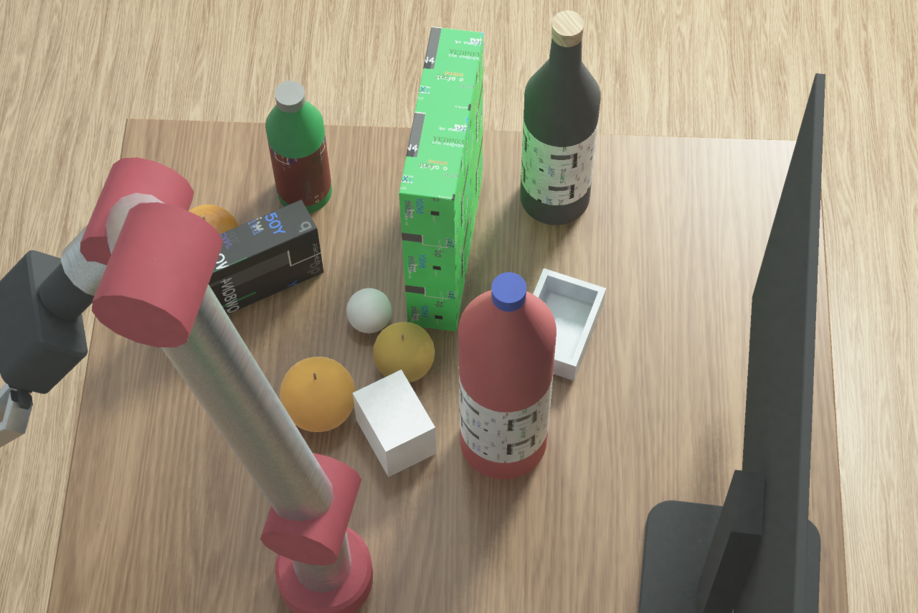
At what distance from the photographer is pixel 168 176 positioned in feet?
4.677

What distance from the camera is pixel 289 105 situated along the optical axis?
5.812 feet

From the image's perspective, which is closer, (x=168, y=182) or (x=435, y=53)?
(x=168, y=182)

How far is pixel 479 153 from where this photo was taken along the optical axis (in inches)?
73.16

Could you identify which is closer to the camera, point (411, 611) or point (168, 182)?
point (168, 182)

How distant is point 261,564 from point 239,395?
1.395 ft

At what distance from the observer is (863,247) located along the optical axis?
2.705 meters

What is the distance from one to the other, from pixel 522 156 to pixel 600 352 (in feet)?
0.721

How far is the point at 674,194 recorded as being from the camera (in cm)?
193.2

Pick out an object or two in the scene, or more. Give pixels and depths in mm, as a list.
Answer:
- block (394, 423): 1735 mm
- bottle (559, 129): 1756 mm

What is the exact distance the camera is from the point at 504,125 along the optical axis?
2.817 m

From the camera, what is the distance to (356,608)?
66.90 inches

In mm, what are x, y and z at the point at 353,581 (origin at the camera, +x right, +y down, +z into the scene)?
(-100, 260, 1686)

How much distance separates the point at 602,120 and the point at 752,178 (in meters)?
0.897

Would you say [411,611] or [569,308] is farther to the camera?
[569,308]

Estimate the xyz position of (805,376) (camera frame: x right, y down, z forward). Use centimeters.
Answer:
(25.5, 5.1, 130.9)

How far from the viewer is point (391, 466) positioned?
1.756 metres

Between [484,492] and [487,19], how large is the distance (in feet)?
4.352
